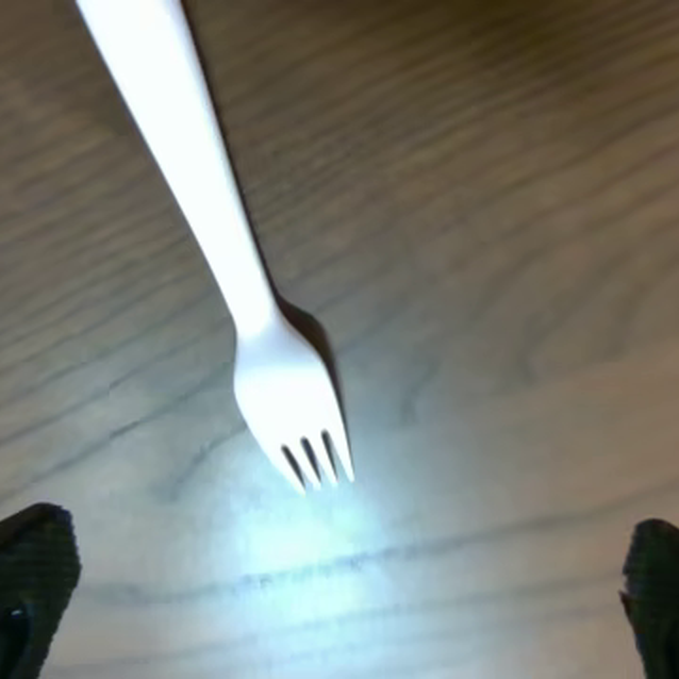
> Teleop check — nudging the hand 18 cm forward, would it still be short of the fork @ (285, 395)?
No
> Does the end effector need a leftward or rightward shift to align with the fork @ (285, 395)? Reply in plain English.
To center on the fork @ (285, 395), the arm must translate left.
